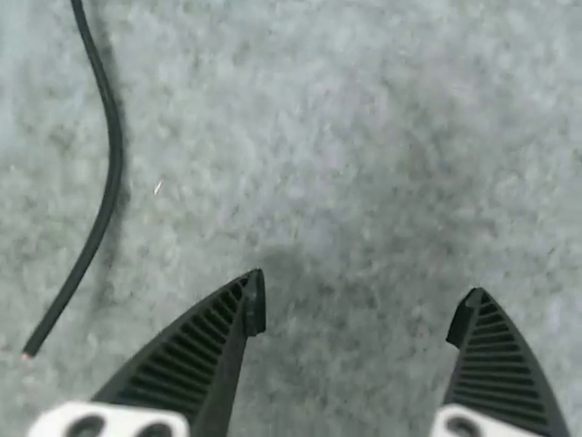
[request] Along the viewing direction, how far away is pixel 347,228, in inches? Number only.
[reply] 5.7
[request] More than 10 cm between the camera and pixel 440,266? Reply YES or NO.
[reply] YES
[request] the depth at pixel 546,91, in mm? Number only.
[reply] 167
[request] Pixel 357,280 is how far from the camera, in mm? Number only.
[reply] 144
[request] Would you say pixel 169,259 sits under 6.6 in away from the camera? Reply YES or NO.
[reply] YES
